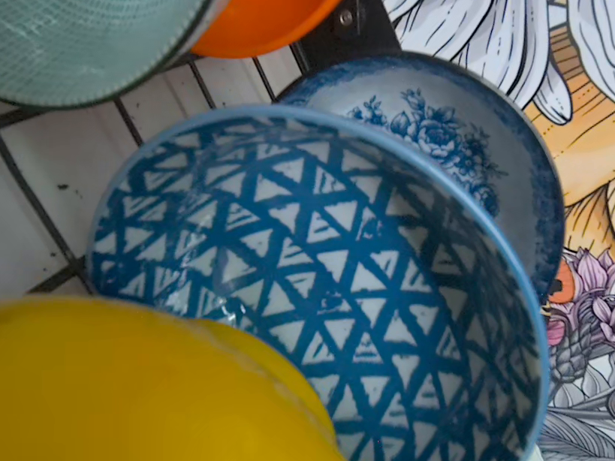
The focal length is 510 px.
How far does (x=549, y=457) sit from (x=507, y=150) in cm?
42.8

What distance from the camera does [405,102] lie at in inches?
7.98

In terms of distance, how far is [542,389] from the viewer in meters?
0.102

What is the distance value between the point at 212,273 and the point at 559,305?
347 mm

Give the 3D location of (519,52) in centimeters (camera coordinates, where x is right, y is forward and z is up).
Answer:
(14.3, 32.1, 11.2)

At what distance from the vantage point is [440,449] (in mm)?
132

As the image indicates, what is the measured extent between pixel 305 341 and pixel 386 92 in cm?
10.1

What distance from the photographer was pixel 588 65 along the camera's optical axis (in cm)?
30.5

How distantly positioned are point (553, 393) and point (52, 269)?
0.453 meters

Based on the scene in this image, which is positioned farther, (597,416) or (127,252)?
(597,416)

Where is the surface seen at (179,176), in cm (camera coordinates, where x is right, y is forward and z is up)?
(-3.1, 13.1, 1.3)

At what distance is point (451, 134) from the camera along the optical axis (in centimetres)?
20.1

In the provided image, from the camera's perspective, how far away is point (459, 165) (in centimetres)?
20.5

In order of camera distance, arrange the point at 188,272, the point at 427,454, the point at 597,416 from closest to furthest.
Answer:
the point at 427,454, the point at 188,272, the point at 597,416

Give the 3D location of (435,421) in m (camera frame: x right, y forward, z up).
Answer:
(0.035, 0.134, -0.048)

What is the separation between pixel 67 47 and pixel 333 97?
0.317 feet

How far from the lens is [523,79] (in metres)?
0.329

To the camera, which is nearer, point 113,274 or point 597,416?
point 113,274

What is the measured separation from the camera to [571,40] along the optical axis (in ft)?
0.994

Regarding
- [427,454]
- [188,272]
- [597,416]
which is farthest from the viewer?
[597,416]

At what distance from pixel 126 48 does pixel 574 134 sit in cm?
30.4

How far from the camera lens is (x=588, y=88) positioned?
31.2cm
